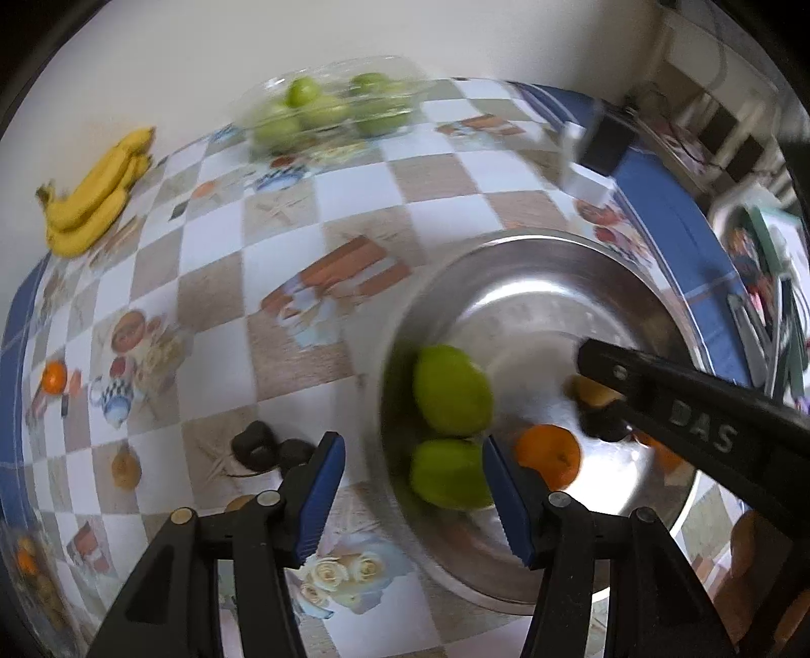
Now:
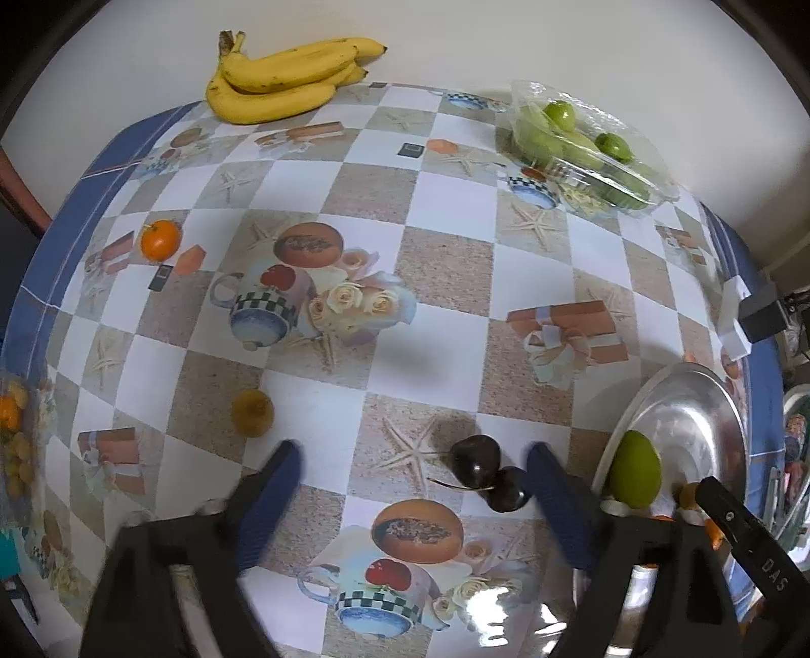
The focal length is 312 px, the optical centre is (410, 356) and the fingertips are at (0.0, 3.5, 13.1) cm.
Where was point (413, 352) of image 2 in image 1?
[199, 375]
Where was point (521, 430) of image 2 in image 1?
[301, 400]
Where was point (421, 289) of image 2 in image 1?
[194, 323]
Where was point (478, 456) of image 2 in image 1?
[247, 442]
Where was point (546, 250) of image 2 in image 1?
[291, 224]
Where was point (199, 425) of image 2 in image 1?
[112, 497]
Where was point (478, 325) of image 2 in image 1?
[238, 326]
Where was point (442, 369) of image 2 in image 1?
[220, 379]
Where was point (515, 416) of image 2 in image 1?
[290, 391]
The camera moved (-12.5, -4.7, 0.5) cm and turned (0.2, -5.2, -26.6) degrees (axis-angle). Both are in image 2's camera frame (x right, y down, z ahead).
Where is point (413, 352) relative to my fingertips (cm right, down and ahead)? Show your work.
Match in image 1: (199, 375)
Lens distortion: too large to triangulate
Depth by eye ~ 18.9 cm
Right of the camera = (x - centre x) * depth / focal length = (413 - 410) * 18.9 / 312 = 0.2 cm
Down from the camera = (y - centre y) * depth / focal length = (352 - 356) * 18.9 / 312 = -0.2 cm
Offset = (right, down, depth) - fingertips = (0.2, -0.2, 18.9) - (0.0, 3.5, 13.1) = (0.2, -3.7, 5.8) cm
Between the fingers? no
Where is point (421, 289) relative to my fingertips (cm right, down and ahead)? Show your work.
Match in image 1: (194, 323)
Lens distortion: too large to triangulate
Depth by eye ~ 20.1 cm
Right of the camera = (x - centre x) * depth / focal length = (421 - 410) * 20.1 / 312 = 0.7 cm
Down from the camera = (y - centre y) * depth / focal length = (289 - 356) * 20.1 / 312 = -4.3 cm
Offset = (right, down, depth) - fingertips = (0.7, -4.3, 20.1) - (0.0, 3.5, 13.1) = (0.7, -7.8, 7.0) cm
Between the fingers? no
